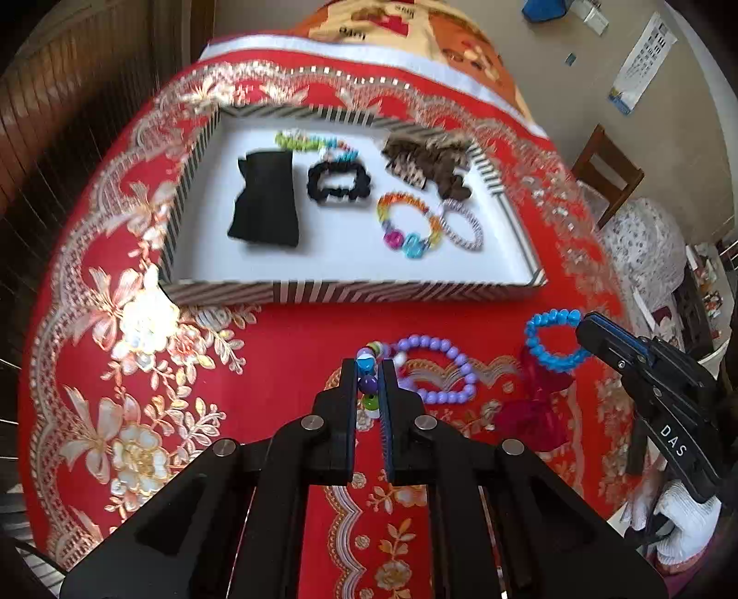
Q: Is the point at [284, 524] farther from the camera than the point at [298, 63]? Return a boolean.
A: False
Q: how far is the point at [438, 146] from the point at [298, 63] in real life
A: 253 mm.
Q: Which is more close to camera, the point at [438, 146] or the point at [378, 294]?
A: The point at [378, 294].
Q: How far does the camera sit from the point at [412, 213]?
A: 270 mm.
Q: Camera-to-point at [509, 190] range?
A: 362 mm.
Q: Distance from the point at [451, 106] to the point at [378, 294]?
A: 387 mm.
